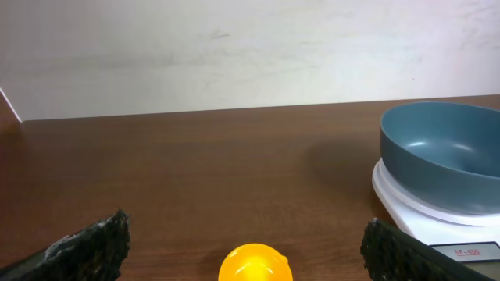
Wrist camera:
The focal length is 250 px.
From the tips of the fingers, how far forward along the approach axis is the bowl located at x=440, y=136? [inches] Answer in JSON. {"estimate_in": 9.8}
From the tips of the fingers, how far forward along the approach axis is the scale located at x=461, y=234? [inches] Answer in JSON. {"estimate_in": 4.7}
Wrist camera view: which way, up or down, to aim the gripper at the scale? Answer in JSON. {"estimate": "down"}
Which side of the fingers is the bowl on, and how far over? [inches] Answer in JSON. Use signs: + is right. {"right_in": 10.5}
Is the scale to your left, gripper-wise? Answer in JSON. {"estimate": false}
